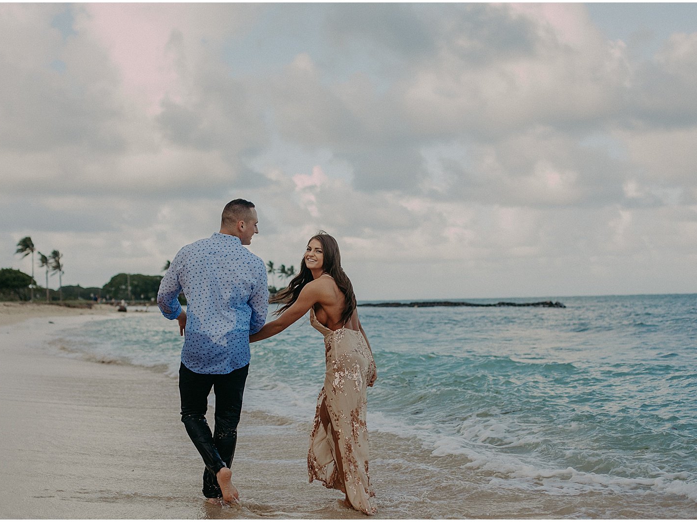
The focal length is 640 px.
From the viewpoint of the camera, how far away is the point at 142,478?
4.63 m

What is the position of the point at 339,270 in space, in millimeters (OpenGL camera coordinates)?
(-60, -59, -4097)

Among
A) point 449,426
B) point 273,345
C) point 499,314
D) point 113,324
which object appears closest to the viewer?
point 449,426

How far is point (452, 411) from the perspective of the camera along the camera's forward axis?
26.9 ft

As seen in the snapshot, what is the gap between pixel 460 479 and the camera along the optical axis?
5.06 meters

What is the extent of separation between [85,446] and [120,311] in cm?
7406

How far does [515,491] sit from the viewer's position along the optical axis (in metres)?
4.77

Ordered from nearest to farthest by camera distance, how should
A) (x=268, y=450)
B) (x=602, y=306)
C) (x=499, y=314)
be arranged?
(x=268, y=450), (x=499, y=314), (x=602, y=306)

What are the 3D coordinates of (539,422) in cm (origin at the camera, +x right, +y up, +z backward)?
(221, -187, -739)

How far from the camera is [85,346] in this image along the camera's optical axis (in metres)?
19.3

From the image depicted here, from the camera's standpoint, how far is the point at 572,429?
7055 mm

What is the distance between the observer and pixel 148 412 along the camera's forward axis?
300 inches

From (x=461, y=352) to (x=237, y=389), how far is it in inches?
538

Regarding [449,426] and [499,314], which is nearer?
[449,426]

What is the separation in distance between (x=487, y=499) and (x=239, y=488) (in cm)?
178

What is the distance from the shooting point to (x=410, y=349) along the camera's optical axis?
60.0 ft

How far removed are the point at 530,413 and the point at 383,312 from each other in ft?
223

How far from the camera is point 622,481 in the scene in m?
5.11

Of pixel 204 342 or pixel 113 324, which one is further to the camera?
pixel 113 324

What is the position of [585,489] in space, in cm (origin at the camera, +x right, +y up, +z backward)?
(181, -175, -489)

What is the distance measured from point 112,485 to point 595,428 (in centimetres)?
513

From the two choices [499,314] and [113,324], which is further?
[499,314]

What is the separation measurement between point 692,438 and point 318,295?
15.5ft
